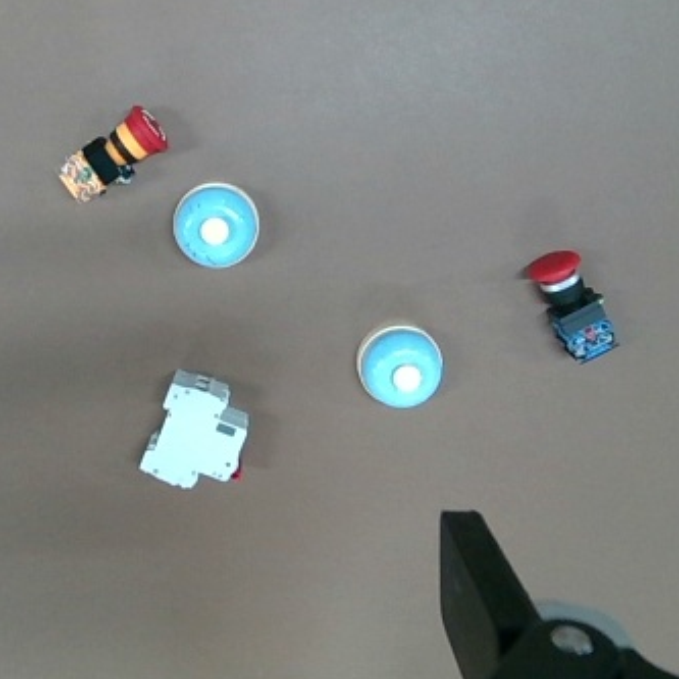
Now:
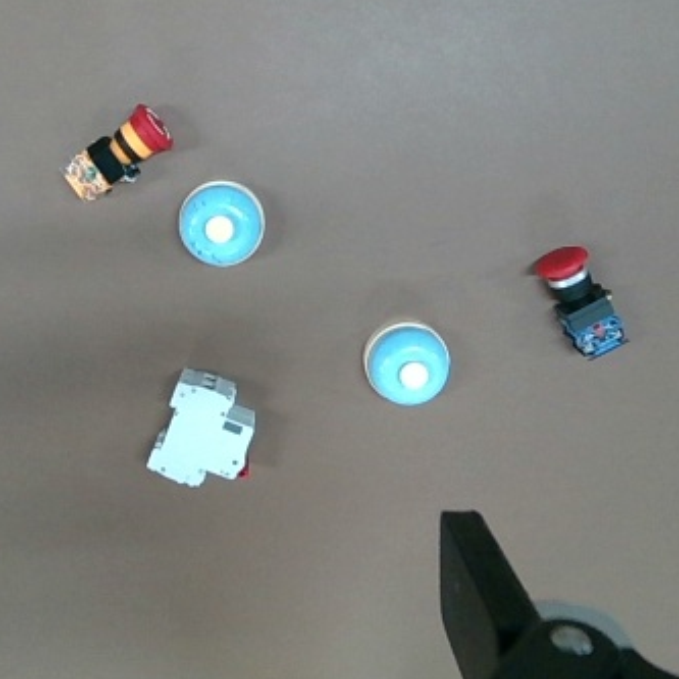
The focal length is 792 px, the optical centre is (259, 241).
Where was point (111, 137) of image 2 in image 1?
[106, 138]
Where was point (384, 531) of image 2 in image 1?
[376, 533]
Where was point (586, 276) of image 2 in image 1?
[578, 280]
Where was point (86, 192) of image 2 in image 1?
[81, 193]
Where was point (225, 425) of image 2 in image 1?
[218, 426]
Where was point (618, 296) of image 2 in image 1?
[610, 300]
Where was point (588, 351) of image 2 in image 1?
[579, 355]
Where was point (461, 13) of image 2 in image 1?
[457, 17]
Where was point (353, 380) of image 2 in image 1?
[347, 382]
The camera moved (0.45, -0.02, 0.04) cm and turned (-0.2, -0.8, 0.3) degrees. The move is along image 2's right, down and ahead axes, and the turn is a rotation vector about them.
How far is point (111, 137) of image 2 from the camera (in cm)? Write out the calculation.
In image 1: (106, 138)
Lens distortion: small
Corrected for the turn = (106, 138) rotated by (0.2, 0.8, -0.3) degrees = (117, 136)
Shift in x = 117 - 111 = 6 px, too small to triangulate
Estimated depth: about 56.9 cm
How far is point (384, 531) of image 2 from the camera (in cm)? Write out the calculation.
In image 1: (376, 533)
Lens distortion: small
Corrected for the turn = (376, 533) rotated by (0.2, 0.8, -0.3) degrees = (389, 530)
Shift in x = 389 - 384 = 5 px, too small to triangulate
Estimated depth: about 63.1 cm
